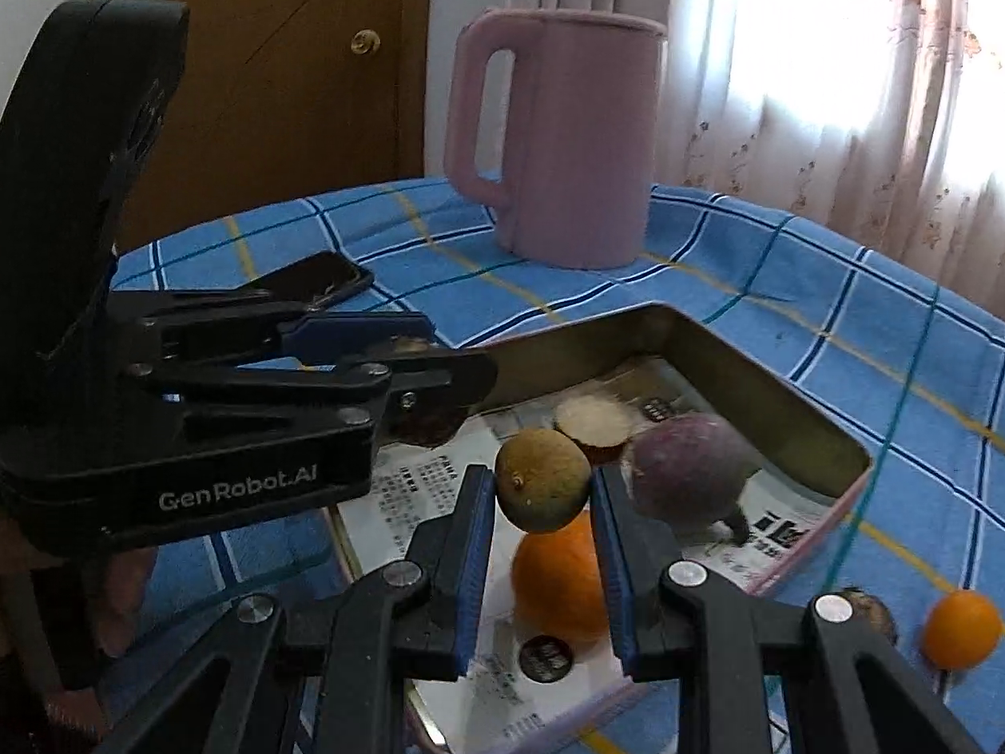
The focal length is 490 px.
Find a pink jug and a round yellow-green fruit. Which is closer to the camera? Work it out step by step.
Pink jug: pixel (570, 197), depth ~ 37.7 cm
Round yellow-green fruit: pixel (542, 471), depth ~ 11.1 cm
Compare the depths: 11.1 < 37.7
Closer to the camera: round yellow-green fruit
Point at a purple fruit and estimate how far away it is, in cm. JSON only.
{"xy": [693, 464], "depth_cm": 16.7}
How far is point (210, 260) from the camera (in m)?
0.332
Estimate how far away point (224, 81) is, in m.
0.738
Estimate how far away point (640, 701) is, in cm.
13.0
